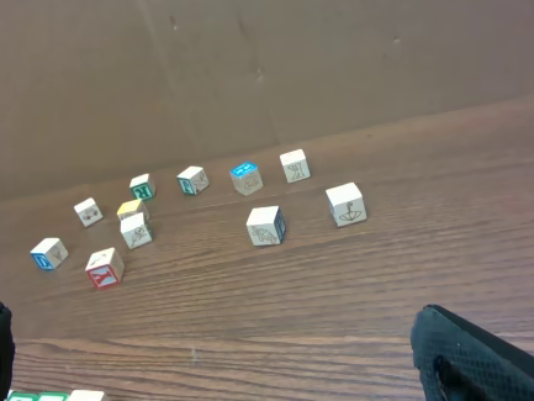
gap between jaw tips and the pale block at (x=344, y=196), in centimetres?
approximately 32.5 cm
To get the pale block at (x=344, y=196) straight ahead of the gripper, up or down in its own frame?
down
